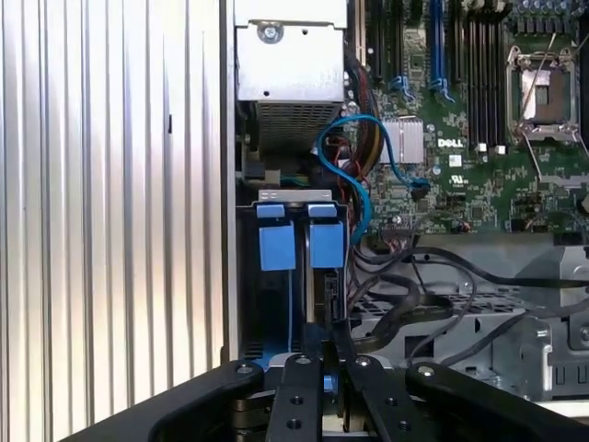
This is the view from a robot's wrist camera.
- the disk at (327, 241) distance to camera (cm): 22
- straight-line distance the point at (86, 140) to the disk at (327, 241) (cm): 27
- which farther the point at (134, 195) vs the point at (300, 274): point at (134, 195)
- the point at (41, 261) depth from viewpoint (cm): 35
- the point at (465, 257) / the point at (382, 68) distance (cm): 21
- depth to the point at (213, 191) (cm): 37
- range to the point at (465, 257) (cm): 38
